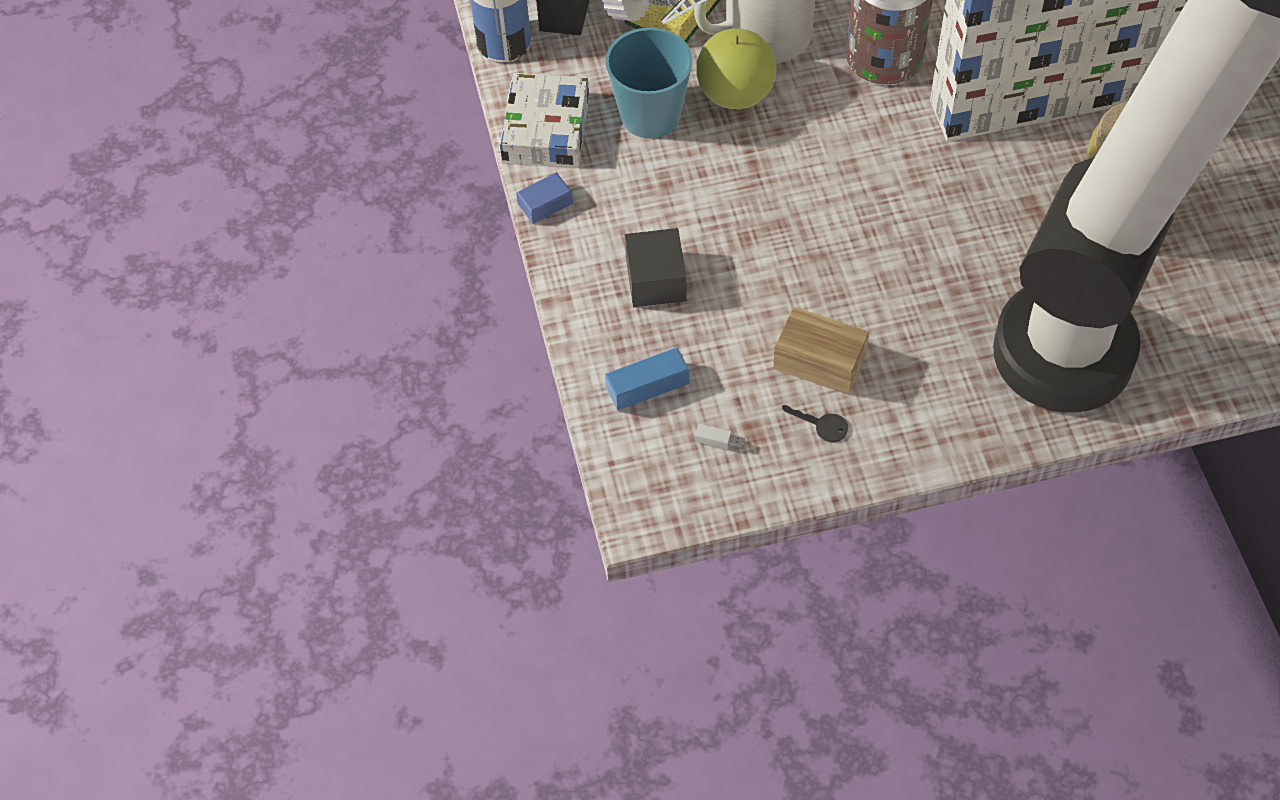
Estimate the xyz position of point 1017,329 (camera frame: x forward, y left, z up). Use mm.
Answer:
(1605, -320, 60)

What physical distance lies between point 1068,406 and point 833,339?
8.05 inches

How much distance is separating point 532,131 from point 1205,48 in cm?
68.9

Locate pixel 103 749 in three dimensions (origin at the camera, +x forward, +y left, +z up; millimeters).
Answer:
(2328, 660, -430)

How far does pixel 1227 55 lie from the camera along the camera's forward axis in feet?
4.03

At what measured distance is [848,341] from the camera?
1602mm

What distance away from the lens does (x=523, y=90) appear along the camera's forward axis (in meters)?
1.76

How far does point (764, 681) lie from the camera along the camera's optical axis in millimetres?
2353

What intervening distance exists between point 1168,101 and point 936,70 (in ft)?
1.55

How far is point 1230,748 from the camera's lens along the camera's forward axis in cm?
229.2

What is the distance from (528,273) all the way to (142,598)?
3.242 ft

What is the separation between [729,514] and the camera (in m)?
1.56

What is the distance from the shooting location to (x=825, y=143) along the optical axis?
176.0 centimetres

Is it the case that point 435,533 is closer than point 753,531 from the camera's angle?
No

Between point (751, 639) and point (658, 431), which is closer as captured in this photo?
point (658, 431)

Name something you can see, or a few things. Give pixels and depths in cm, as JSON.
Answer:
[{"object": "key", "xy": [823, 424], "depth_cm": 159.8}, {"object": "cup", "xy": [649, 71], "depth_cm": 177.3}]

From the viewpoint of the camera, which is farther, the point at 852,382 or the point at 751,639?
the point at 751,639

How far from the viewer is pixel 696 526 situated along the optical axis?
1.55m
